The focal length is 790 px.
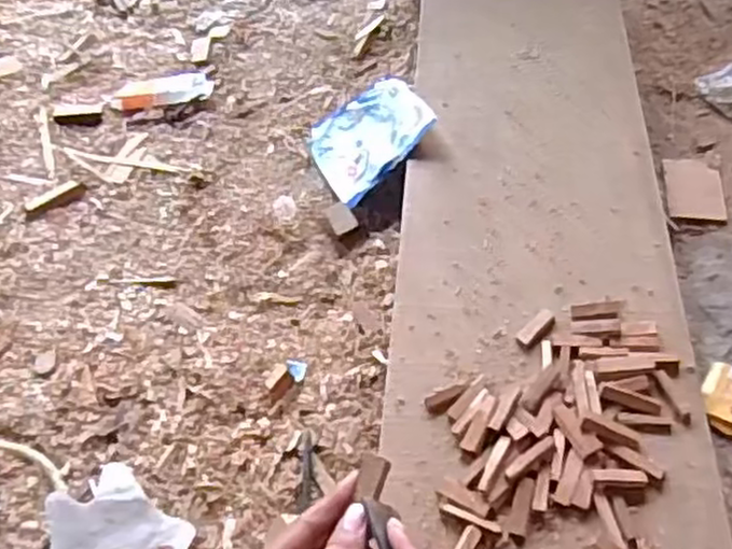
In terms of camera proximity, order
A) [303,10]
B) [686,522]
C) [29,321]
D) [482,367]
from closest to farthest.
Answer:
[686,522] < [482,367] < [29,321] < [303,10]

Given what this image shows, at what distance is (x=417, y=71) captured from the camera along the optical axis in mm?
999

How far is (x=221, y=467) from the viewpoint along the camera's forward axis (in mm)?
764

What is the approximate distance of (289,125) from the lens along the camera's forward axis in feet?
3.451

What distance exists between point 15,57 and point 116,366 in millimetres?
635

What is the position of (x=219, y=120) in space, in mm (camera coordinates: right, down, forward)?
(-203, -216, 1078)

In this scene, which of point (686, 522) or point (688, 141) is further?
point (688, 141)

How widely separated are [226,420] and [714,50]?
0.793 meters

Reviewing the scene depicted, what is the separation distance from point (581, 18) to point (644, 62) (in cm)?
10.4

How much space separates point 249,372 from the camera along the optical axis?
0.825 m

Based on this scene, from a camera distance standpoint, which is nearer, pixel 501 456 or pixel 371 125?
pixel 501 456

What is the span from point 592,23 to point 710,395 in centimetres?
53.1

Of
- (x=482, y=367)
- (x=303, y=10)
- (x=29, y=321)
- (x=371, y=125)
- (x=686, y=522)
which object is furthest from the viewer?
(x=303, y=10)

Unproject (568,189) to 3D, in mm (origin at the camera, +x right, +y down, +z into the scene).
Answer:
(221, -94, 851)

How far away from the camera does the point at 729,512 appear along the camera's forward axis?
0.674m

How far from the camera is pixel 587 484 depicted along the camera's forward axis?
2.155 ft

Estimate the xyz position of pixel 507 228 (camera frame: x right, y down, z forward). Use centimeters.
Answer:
(15.0, -5.0, 83.2)

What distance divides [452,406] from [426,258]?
170 millimetres

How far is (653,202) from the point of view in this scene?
82.5cm

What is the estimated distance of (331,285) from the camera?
89.1 cm

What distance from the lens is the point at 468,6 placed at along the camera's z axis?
1.073 meters

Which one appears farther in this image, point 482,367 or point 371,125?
point 371,125

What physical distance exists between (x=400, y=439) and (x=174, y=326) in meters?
0.303
